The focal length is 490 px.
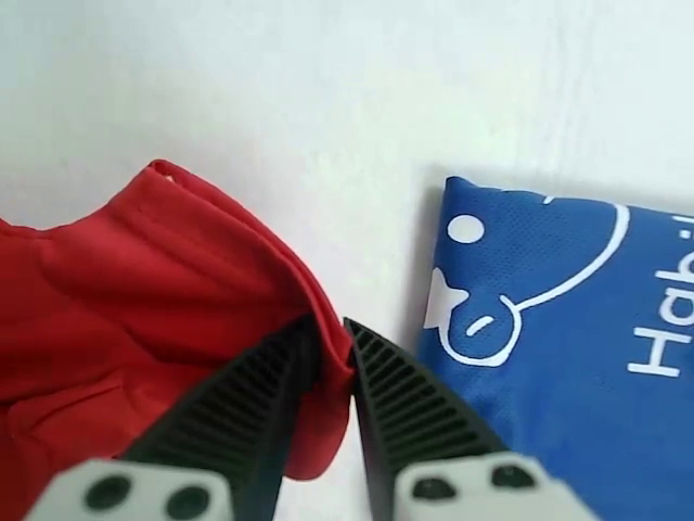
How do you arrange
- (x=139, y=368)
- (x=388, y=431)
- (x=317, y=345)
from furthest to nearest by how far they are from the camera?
(x=139, y=368) > (x=317, y=345) > (x=388, y=431)

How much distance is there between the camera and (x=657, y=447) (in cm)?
17.5

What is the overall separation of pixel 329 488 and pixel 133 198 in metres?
0.13

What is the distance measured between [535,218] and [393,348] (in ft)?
0.24

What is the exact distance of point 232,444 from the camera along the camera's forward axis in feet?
0.29

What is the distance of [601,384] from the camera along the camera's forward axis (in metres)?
0.17

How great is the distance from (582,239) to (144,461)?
0.463 feet

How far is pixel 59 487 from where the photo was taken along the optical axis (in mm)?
70

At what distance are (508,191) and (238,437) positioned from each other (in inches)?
4.63

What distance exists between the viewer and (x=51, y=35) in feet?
0.57

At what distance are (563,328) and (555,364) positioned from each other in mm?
13

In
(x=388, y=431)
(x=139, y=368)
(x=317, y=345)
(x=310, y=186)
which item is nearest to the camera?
(x=388, y=431)

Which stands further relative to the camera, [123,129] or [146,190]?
[123,129]

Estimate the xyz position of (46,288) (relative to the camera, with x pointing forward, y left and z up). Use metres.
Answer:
(0.147, 0.093, -0.008)

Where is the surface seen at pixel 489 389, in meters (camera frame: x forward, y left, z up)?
(0.165, -0.045, -0.043)

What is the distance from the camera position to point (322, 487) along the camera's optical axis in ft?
0.63

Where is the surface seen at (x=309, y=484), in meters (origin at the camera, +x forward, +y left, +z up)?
(0.192, 0.019, -0.087)

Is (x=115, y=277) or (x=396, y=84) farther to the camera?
(x=396, y=84)

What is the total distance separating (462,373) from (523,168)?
77 mm

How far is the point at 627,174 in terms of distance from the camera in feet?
0.59

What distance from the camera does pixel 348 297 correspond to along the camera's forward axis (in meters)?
0.18

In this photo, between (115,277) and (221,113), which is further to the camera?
(221,113)

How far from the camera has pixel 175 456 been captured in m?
0.08
